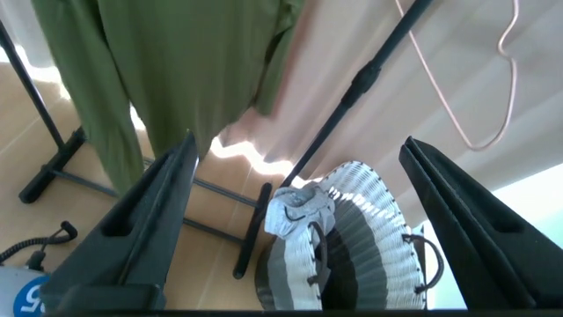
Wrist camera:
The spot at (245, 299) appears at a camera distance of 37.1 inches.
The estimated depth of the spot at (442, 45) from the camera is 26.3 inches.
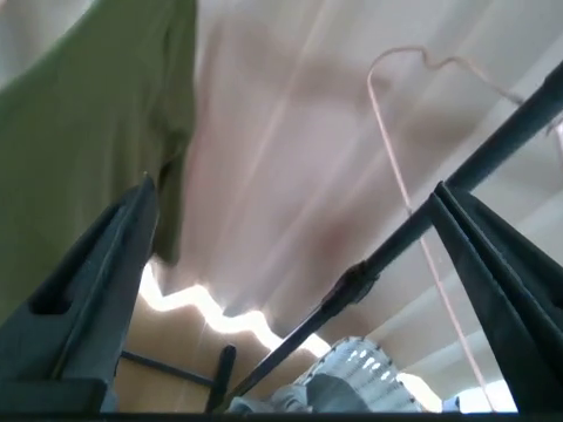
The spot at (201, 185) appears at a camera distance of 26.8 inches.
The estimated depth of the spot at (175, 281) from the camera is 38.4 inches.
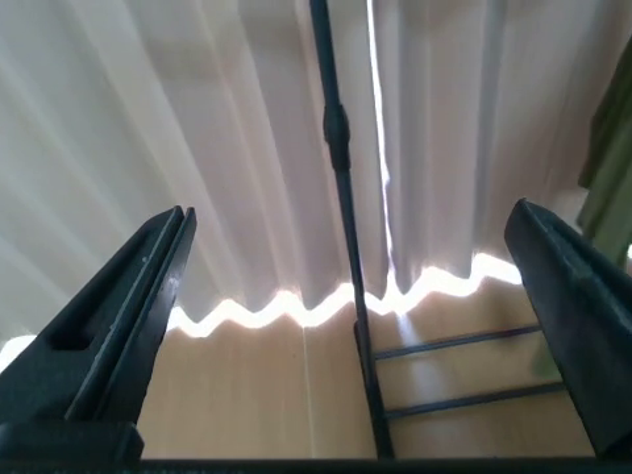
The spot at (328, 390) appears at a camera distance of 43.1 inches.
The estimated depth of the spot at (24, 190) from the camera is 32.1 inches.
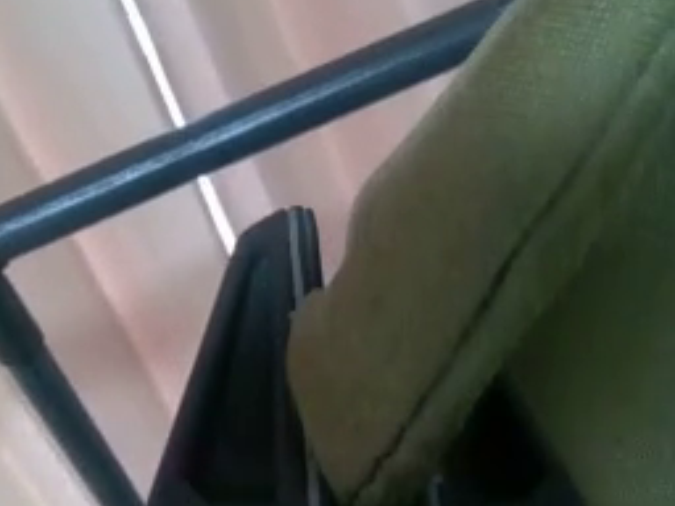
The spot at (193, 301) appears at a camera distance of 25.5 inches.
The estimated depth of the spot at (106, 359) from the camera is 25.1 inches.
